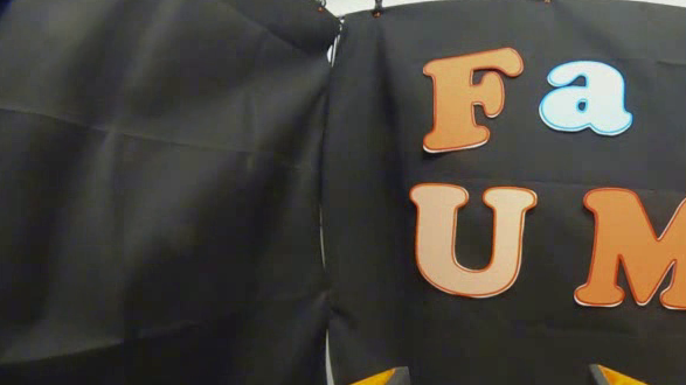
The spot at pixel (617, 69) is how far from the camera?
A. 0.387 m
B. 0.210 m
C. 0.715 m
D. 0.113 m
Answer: C
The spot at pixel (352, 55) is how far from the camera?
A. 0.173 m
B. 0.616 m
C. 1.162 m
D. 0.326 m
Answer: C
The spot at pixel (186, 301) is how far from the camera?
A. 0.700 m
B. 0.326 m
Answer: A
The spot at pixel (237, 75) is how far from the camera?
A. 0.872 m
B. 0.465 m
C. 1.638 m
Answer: A
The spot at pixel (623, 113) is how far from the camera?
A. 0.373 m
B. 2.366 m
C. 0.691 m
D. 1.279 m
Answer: C
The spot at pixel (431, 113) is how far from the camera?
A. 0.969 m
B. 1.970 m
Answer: A
